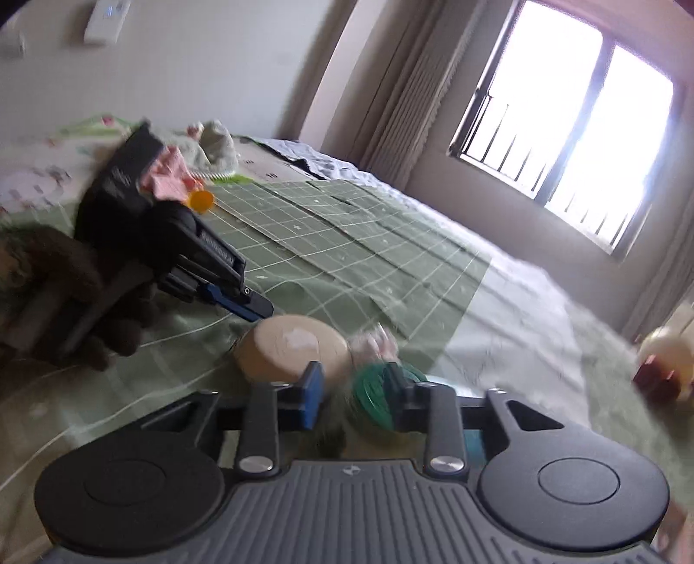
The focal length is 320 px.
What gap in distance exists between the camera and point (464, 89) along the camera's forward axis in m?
1.748

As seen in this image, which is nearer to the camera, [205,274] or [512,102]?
[205,274]

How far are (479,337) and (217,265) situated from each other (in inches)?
16.28

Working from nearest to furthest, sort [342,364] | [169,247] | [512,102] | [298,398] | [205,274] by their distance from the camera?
[298,398] < [169,247] < [205,274] < [342,364] < [512,102]

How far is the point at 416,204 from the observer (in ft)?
3.917

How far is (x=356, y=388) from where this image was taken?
0.210 meters

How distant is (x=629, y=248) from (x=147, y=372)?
2328 mm

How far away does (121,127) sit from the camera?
0.744 metres

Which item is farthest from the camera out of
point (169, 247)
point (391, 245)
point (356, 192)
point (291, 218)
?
point (356, 192)

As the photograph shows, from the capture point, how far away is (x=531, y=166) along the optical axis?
1.755 metres

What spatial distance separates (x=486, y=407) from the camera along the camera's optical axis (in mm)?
84

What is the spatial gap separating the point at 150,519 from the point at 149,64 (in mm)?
1380

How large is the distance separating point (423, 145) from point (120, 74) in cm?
182.1

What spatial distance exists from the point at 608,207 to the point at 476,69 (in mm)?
1255

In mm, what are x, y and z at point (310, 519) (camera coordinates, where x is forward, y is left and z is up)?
(42, 7, -35)

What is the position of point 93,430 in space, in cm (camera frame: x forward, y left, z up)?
(14.8, 17.2, -9.0)

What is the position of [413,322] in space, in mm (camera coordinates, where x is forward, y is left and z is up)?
(452, -86, -39)

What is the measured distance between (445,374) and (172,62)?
4.497 ft

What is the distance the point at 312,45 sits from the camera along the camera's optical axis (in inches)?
50.42

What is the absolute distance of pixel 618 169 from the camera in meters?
1.435

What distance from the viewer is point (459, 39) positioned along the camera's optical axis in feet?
5.076

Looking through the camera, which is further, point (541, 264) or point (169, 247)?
point (541, 264)

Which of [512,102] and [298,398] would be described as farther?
[512,102]
